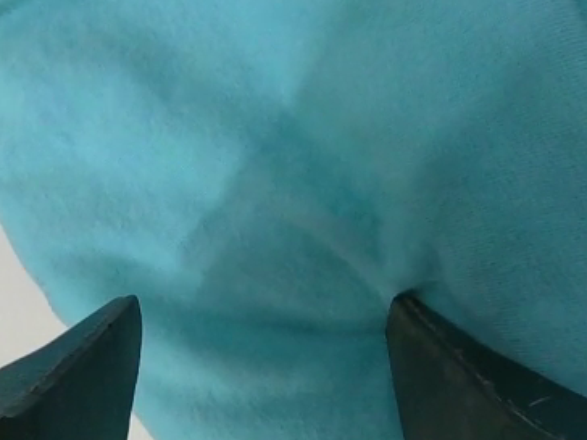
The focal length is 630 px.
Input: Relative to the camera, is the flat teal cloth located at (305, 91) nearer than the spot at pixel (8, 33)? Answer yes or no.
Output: yes
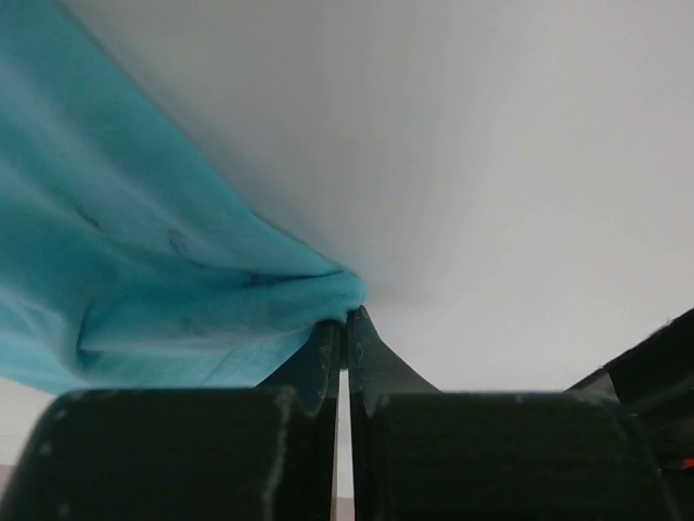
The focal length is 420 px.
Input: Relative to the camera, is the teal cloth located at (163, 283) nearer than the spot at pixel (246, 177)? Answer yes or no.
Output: no
